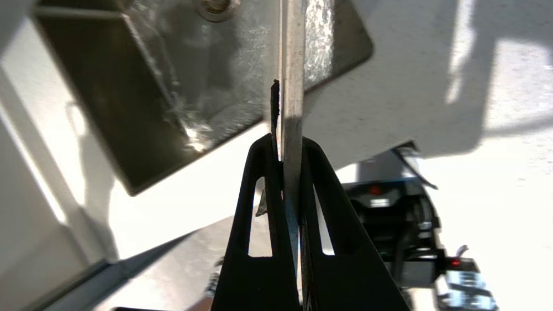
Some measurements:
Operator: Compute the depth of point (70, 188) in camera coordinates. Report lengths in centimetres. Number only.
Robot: 76.9
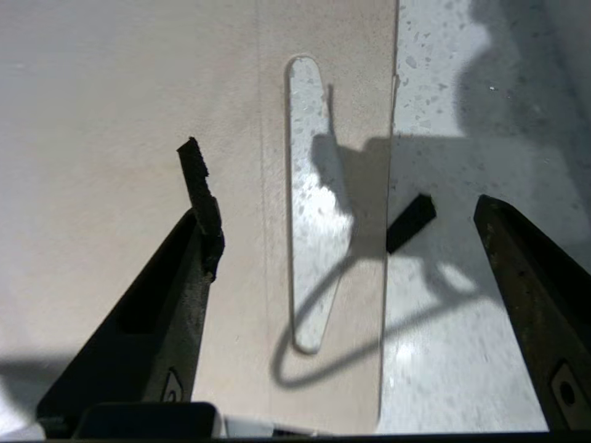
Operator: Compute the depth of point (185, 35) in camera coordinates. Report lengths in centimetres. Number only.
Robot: 18.8
